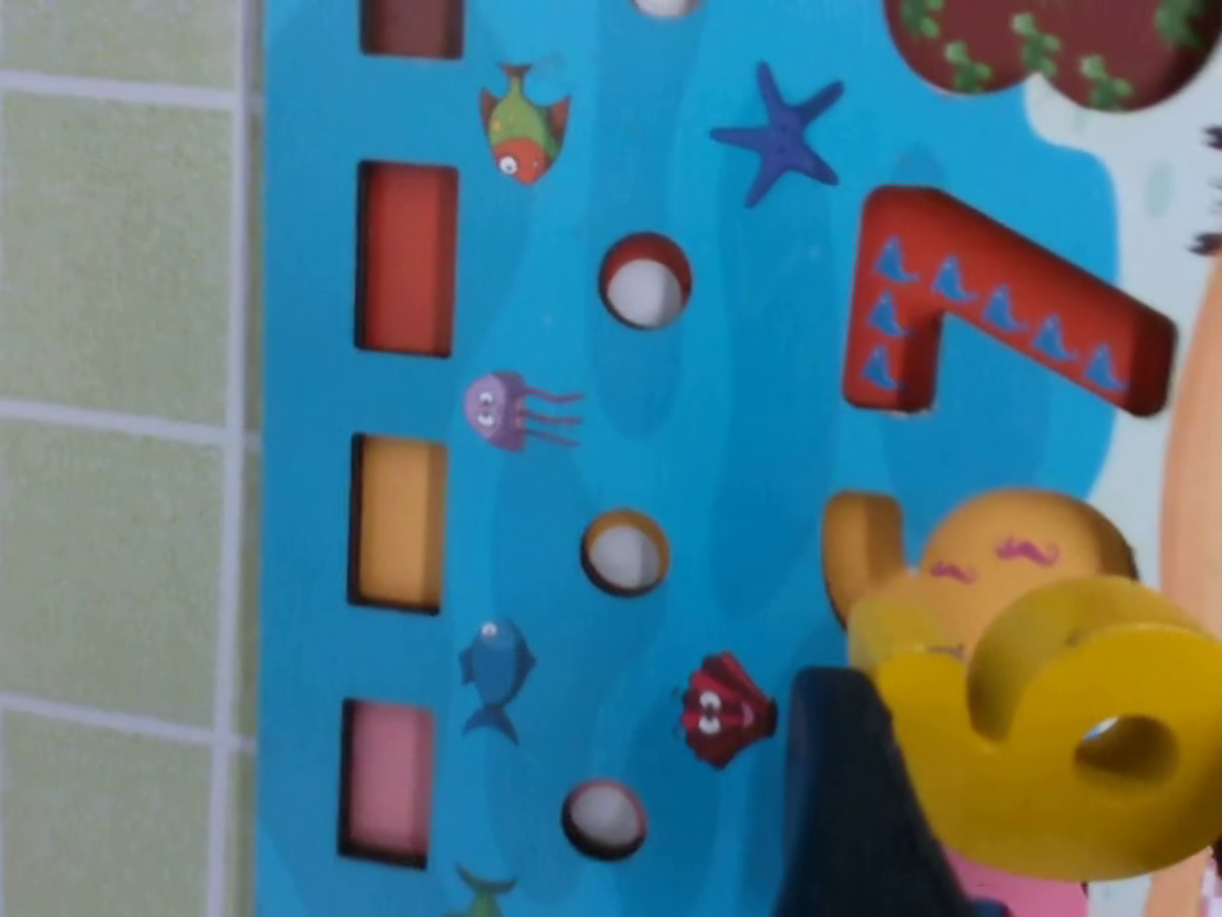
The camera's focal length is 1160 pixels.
1. Check the length of the pink block @ (x=392, y=736). Give it in centimetres.
I'd put the pink block @ (x=392, y=736) at 2.4 centimeters.
2. Of the chunky yellow block @ (x=1033, y=797) and the pink block @ (x=392, y=736), which sits deeper in the scene?
The pink block.
3. Not the length, the width: how wide is the pink block @ (x=392, y=736) (centimetres)?
Around 1.4 centimeters, I'd say.
